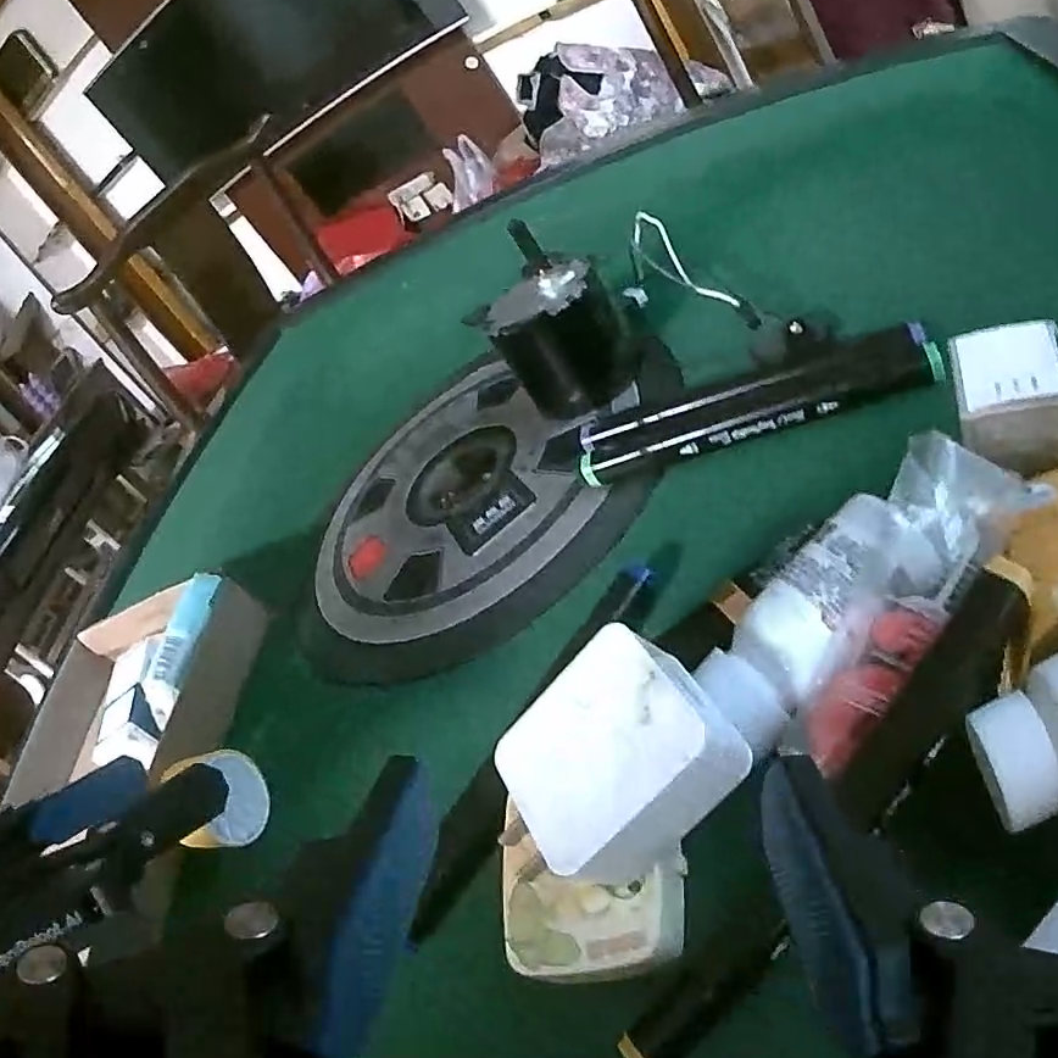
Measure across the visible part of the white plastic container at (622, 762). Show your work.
Physical size ~ 5.0 cm
Opposite edges: (540, 696), (687, 834)
Size in pixels = sqrt((687 - 540)**2 + (834 - 696)**2) = 202 px
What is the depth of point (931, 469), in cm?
17.4
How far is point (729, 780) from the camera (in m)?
0.17
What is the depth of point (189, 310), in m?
2.51
